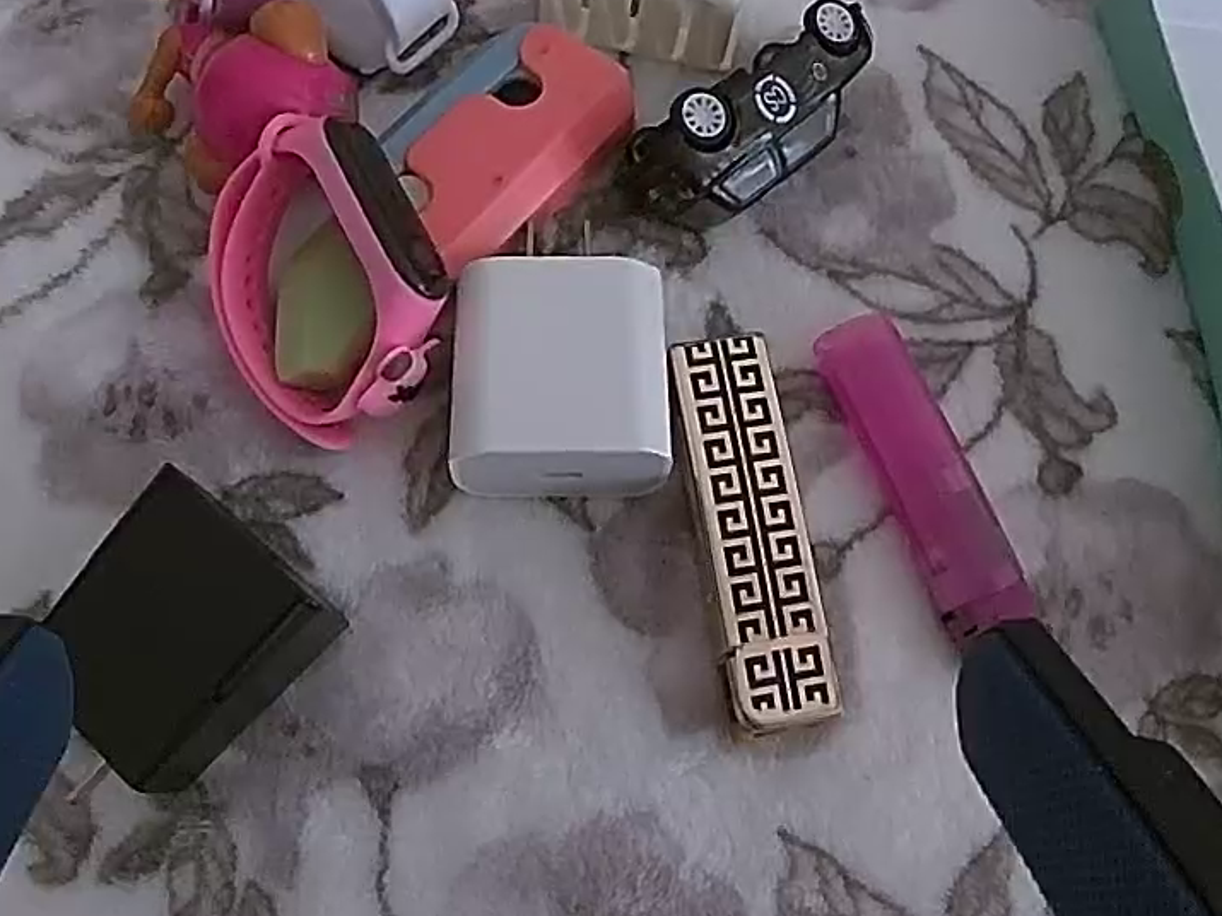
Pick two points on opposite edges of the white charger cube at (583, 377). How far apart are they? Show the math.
Real span: about 4.0 cm
Edge pixels: (453, 377), (665, 377)
Apparent span = 665 - 453 = 212 px
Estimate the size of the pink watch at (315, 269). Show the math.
Real span: about 6.1 cm
Edge pixels: (252, 155), (393, 411)
Apparent span = sqrt((393 - 252)^2 + (411 - 155)^2) = 292 px
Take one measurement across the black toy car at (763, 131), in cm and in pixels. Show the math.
Real span: about 2.5 cm
Edge pixels: (726, 77), (791, 173)
Apparent span = sqrt((791 - 726)^2 + (173 - 77)^2) = 116 px
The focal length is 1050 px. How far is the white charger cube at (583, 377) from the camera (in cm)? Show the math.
Depth = focal length * real span / apparent span = 1050 * 4.0 / 212 = 19.8 cm
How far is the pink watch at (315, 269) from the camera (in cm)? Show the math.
Depth = focal length * real span / apparent span = 1050 * 6.1 / 292 = 21.9 cm
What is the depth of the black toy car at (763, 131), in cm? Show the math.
Depth = focal length * real span / apparent span = 1050 * 2.5 / 116 = 22.6 cm
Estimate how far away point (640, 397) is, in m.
0.195
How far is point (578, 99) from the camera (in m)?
0.232
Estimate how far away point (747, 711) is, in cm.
17.8
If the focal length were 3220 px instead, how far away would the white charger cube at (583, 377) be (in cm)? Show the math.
Depth = focal length * real span / apparent span = 3220 * 4.0 / 212 = 60.8 cm
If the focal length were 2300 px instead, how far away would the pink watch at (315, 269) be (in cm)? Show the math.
Depth = focal length * real span / apparent span = 2300 * 6.1 / 292 = 48.0 cm
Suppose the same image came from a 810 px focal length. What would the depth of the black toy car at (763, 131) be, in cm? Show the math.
Depth = focal length * real span / apparent span = 810 * 2.5 / 116 = 17.5 cm
